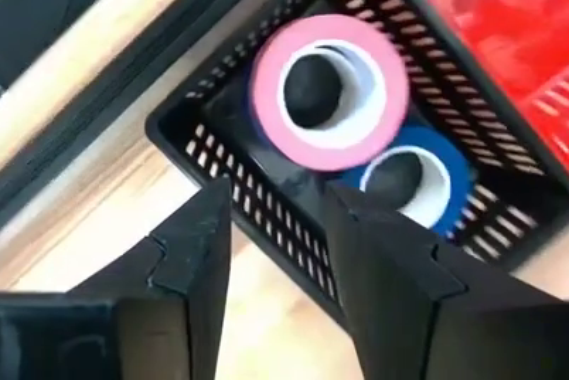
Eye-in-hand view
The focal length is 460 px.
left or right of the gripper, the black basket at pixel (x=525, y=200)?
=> Right.
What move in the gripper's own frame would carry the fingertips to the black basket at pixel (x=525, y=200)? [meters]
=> Move 0.121 m to the right, 0.047 m down and 0.089 m forward.
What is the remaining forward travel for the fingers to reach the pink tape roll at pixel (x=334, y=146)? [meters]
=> 0.074 m ahead.
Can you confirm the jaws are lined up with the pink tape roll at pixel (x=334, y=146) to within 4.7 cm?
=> Yes
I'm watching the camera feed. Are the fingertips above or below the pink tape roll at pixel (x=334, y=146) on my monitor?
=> The fingertips appear below the pink tape roll at pixel (x=334, y=146) in the image.
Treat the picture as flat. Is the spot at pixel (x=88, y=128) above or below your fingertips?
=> The spot at pixel (x=88, y=128) appears above the fingertips in the picture.
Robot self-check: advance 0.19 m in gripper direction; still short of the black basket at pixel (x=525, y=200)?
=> No
